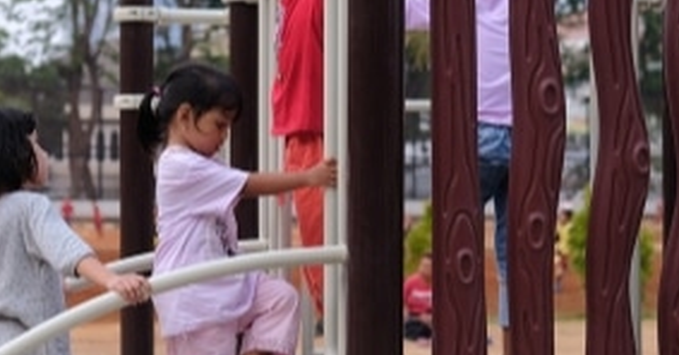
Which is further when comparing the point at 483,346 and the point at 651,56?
the point at 651,56

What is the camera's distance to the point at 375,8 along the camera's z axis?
4.26 m

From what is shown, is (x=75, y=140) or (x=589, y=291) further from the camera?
(x=75, y=140)

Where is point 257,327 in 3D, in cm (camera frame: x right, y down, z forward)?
(-18, 33, 494)

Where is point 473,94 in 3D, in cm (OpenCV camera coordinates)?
(26, -16, 434)

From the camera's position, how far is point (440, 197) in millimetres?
4336

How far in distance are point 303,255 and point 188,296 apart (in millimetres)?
647

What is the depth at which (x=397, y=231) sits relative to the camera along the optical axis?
4.30 metres

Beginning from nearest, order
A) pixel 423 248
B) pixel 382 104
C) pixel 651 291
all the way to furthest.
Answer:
pixel 382 104 → pixel 423 248 → pixel 651 291

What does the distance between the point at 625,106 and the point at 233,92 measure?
0.94m

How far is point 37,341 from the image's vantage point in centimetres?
437

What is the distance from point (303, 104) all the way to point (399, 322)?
3.83ft

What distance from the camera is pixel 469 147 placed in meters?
4.35

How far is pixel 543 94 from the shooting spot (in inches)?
174

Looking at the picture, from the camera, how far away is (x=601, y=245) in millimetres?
4489

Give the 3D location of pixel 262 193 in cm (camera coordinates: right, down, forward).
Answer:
(-17, 3, 486)

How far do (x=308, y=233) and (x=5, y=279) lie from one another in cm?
79

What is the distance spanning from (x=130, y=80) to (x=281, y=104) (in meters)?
1.14

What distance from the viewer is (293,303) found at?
16.3 ft

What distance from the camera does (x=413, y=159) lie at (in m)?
53.4

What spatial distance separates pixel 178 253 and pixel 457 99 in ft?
2.97

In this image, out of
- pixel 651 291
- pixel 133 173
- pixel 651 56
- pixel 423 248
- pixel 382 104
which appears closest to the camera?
pixel 382 104
